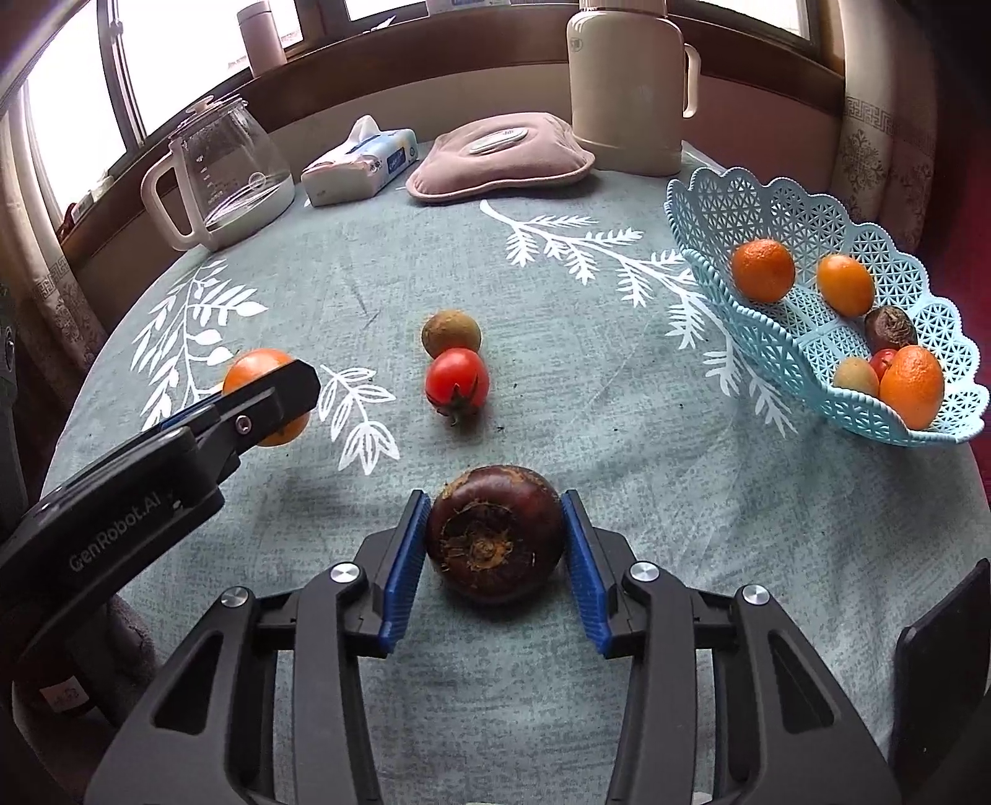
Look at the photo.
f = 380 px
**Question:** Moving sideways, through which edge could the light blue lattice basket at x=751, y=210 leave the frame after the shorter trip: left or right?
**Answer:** right

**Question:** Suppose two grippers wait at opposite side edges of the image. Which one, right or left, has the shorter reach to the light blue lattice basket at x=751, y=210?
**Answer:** right

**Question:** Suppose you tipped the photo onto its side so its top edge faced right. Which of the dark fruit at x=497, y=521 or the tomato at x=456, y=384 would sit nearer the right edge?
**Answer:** the tomato

